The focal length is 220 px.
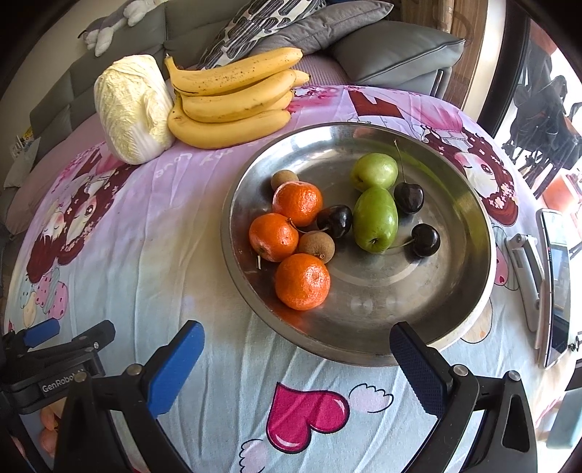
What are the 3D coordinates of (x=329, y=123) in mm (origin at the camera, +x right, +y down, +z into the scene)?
(38, -146, 212)

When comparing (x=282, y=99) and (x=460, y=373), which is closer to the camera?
(x=460, y=373)

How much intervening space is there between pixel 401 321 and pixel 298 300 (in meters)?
0.081

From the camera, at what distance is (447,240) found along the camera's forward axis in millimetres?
173

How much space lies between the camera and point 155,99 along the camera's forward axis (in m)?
0.182

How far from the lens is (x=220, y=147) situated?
0.257 metres

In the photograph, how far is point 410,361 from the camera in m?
0.082

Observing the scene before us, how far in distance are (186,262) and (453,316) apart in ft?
0.721

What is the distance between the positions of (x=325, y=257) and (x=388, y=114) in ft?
0.930

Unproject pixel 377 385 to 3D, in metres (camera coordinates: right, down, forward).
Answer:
(0.055, 0.087, 0.125)

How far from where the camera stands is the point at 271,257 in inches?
6.31

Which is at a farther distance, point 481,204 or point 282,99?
point 282,99

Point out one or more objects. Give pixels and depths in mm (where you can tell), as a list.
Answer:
- cartoon-print tablecloth (152, 255): 189 mm
- grey sofa (397, 50)
- plush toy (108, 25)

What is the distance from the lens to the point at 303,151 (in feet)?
0.710

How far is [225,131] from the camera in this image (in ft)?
0.801

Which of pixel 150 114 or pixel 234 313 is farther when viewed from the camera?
pixel 150 114

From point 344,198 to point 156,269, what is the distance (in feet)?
0.624

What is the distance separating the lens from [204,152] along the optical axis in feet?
0.836
